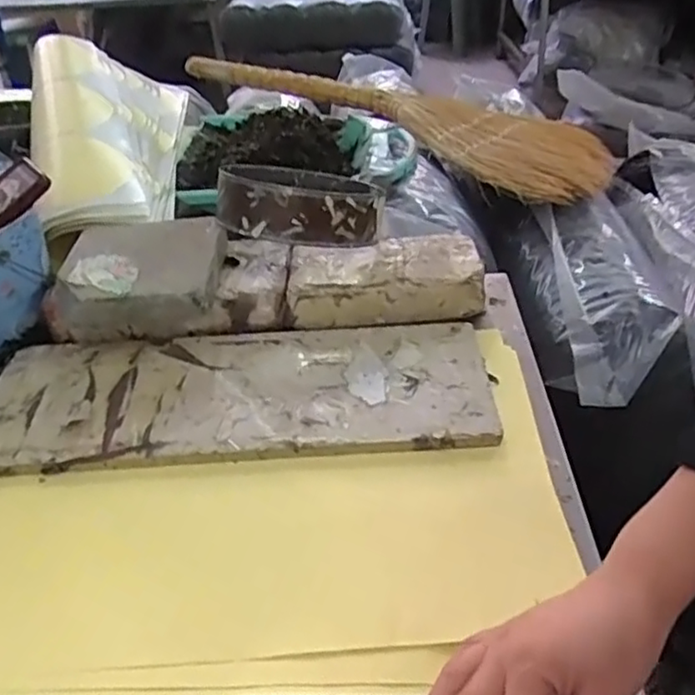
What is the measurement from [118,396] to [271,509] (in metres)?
0.200

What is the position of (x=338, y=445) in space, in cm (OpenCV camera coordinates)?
(-0.7, 8.0, 54.3)

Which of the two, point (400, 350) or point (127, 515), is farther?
point (400, 350)

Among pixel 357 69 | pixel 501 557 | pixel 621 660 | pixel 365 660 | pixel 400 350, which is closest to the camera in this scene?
pixel 621 660

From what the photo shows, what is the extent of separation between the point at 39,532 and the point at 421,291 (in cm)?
39.0

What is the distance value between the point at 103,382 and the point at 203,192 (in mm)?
293

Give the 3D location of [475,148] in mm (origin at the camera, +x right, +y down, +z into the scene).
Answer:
(180, -279, 905)

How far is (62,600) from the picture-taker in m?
0.456

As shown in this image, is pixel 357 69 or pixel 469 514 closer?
pixel 469 514

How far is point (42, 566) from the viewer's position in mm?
479

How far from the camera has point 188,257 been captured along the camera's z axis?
0.654 m

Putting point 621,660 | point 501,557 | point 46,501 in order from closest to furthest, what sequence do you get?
point 621,660
point 501,557
point 46,501

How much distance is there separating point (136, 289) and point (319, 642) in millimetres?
350

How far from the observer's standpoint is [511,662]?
346 millimetres

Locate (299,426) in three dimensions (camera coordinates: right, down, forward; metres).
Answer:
(-0.040, 0.066, 0.556)

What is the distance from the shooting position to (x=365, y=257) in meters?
0.685

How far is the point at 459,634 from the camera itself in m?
0.417

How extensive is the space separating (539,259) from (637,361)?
0.205 m

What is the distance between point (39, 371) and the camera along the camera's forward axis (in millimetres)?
640

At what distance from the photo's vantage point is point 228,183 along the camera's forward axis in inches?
25.66

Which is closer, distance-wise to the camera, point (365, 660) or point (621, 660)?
point (621, 660)

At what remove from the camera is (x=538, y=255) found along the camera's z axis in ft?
2.655

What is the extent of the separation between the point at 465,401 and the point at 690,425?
0.285 meters
